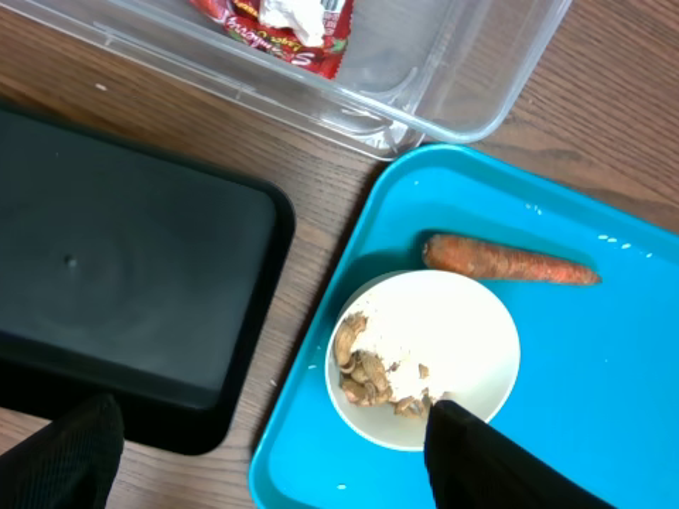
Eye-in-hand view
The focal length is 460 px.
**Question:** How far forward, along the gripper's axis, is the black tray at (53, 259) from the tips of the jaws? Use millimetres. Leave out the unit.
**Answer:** 206

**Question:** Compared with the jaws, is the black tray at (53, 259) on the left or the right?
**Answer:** left

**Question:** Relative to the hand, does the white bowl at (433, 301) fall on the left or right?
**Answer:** right

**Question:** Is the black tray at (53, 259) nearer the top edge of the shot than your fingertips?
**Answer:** yes

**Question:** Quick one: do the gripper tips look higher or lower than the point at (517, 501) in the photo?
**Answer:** higher

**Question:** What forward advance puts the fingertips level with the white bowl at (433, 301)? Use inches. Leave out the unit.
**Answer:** 7.2

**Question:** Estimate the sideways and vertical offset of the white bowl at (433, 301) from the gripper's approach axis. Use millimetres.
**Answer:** 103 right, then 86 down

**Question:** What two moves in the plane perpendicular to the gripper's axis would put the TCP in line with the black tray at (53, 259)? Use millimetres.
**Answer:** 150 left, then 66 down

